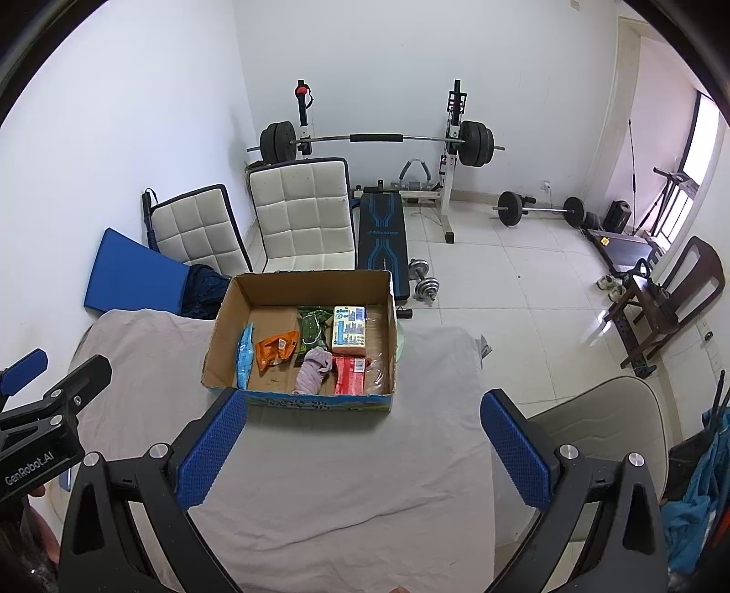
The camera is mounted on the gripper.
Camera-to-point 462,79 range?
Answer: The depth is 1.380 meters.
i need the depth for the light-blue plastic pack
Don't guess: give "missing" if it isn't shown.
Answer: Maybe 0.544 meters.
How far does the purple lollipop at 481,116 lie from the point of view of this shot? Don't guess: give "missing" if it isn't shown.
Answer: missing
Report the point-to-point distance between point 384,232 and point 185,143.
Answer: I'd say 1.288 meters.
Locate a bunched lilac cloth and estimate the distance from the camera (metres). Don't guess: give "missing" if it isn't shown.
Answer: 313,370, 0.503 meters
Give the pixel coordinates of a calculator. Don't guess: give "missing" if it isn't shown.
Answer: missing
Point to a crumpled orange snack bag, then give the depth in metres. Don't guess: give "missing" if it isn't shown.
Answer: 274,349, 0.544 meters
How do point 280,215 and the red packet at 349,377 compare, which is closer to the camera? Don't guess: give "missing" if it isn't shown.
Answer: It's the red packet at 349,377.
